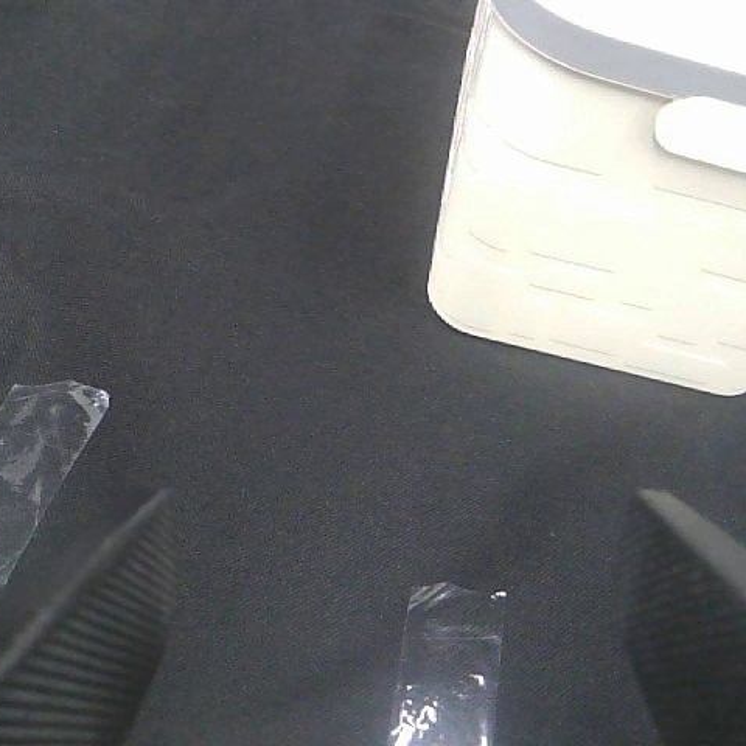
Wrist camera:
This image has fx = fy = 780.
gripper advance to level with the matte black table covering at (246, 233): 37.2 cm
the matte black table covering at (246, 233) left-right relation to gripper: left
